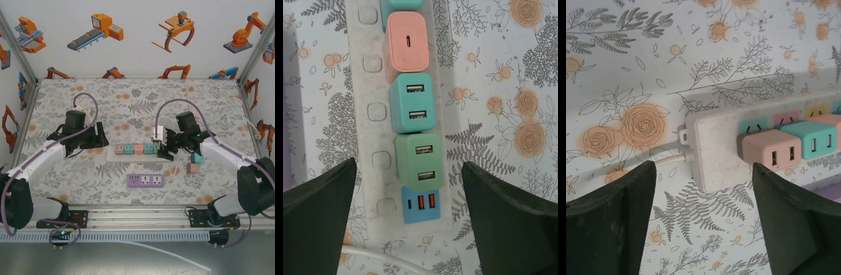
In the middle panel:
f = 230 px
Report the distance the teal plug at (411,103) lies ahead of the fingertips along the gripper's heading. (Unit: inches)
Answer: Around 1.3 inches to go.
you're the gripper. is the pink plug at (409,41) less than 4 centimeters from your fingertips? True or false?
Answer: false
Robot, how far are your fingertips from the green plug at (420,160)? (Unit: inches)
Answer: 0.4 inches from the fingertips.
